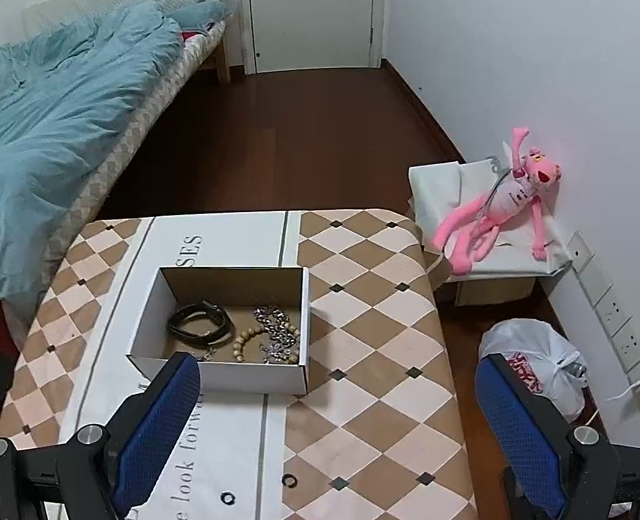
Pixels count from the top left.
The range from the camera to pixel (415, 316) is 439 mm.
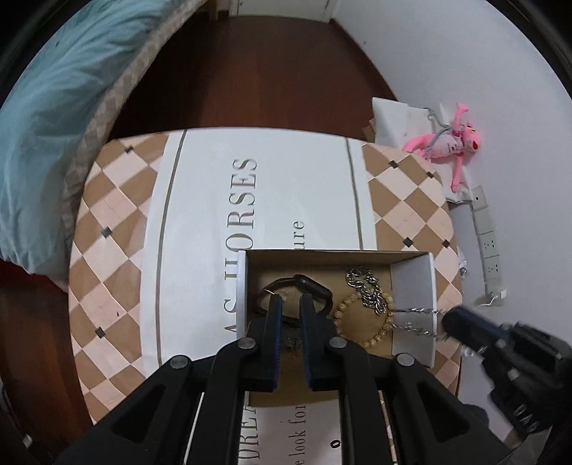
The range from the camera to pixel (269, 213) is 240 mm.
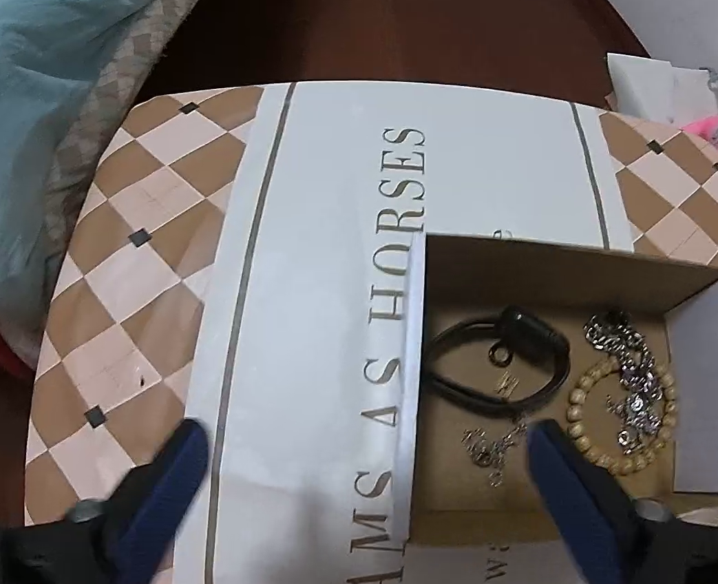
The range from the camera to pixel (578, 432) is 195 mm.
